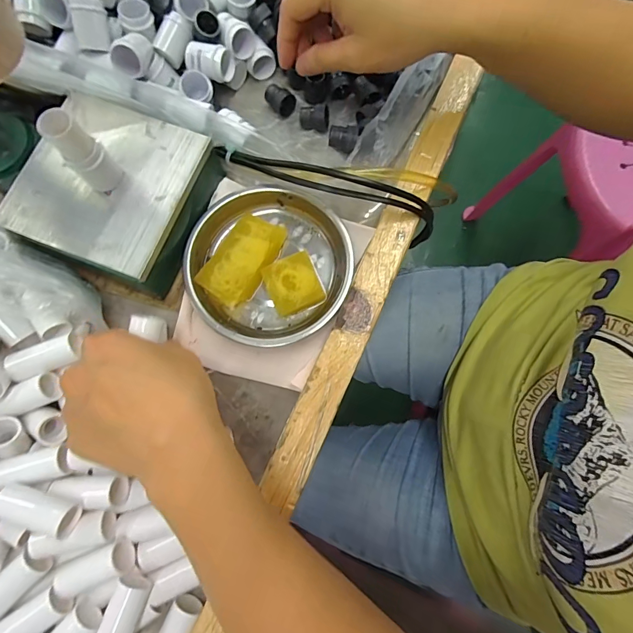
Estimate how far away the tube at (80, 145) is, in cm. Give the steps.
Edge pixels: (40, 114), (118, 187)
Actual size ≈ 7.2 cm
Size in pixels = √((118 − 40)² + (187 − 114)²) = 107 px
Focal length ≈ 380 px
Distance = focal length × actual size ÷ size in pixels = 380 × 7.2 ÷ 107 = 25.6 cm
